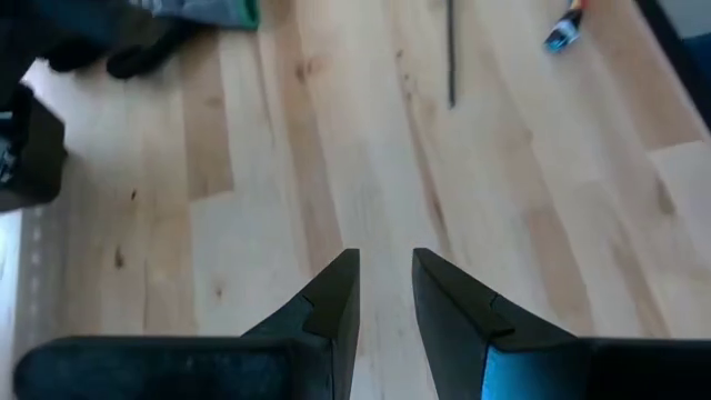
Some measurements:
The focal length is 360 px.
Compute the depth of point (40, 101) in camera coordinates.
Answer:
0.289 m.
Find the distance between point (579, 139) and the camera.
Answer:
0.305 m.
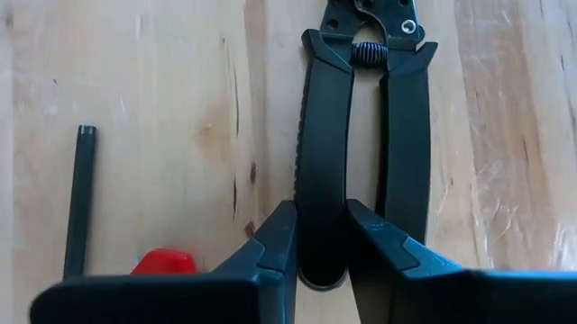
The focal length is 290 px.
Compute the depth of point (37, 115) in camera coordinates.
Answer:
0.108 m.
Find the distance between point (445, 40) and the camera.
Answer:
0.120 m.
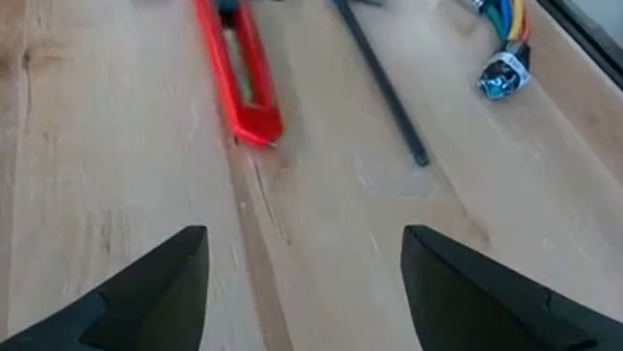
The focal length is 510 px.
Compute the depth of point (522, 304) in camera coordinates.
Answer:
0.074 m.
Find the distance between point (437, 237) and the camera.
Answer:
0.103 m.
